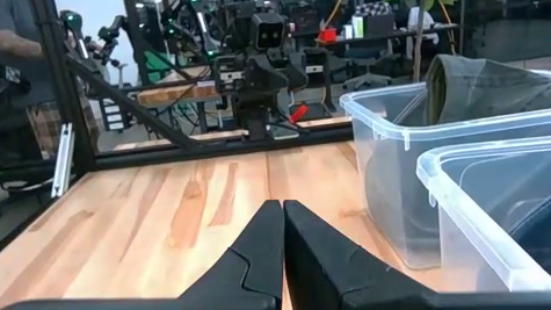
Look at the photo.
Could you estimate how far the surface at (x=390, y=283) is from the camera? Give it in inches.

Close to 2.5 inches.

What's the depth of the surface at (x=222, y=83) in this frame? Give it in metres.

Somewhere near 0.566 metres.

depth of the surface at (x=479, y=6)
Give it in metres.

It's about 4.290 metres away.

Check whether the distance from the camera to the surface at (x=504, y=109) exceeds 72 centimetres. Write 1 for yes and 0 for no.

0

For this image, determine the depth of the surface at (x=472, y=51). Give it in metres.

4.458 metres, roughly.

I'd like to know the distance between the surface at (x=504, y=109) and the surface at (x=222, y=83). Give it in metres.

Around 0.367 metres, point to point.

